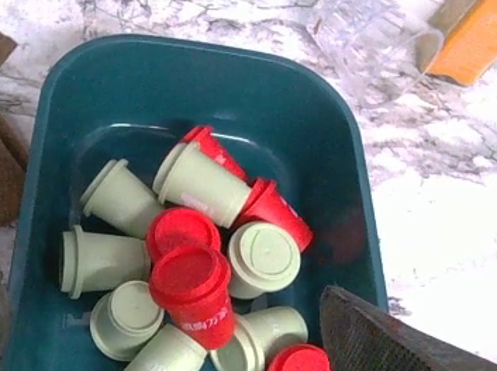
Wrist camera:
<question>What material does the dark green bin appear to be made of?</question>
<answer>The dark green bin appears to be made of plastic.</answer>
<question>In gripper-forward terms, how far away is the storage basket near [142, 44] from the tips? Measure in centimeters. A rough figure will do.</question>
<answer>Still 18 cm.</answer>
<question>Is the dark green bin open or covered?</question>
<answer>The dark green bin is open at the top.</answer>
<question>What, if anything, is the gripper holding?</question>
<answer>Nothing that can be seen.</answer>
